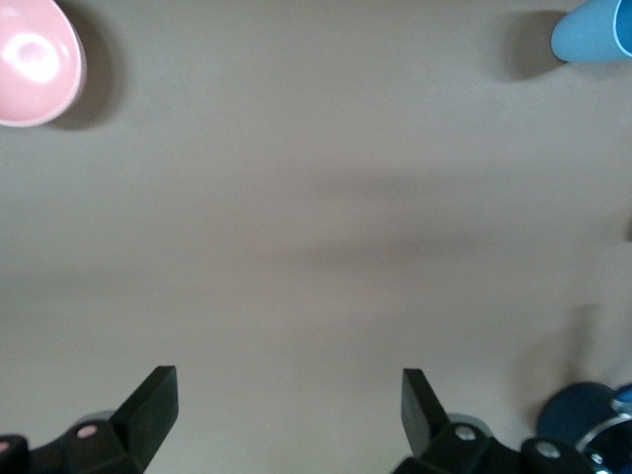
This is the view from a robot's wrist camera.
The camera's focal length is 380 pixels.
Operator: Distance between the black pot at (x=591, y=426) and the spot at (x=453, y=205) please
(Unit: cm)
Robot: 39.2
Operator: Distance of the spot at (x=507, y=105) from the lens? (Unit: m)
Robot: 0.489
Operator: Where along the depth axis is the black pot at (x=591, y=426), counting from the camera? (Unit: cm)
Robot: 56.1
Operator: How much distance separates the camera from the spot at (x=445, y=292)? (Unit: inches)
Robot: 21.9
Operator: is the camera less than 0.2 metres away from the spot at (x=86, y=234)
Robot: No
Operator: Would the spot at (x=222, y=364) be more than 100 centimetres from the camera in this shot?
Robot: No
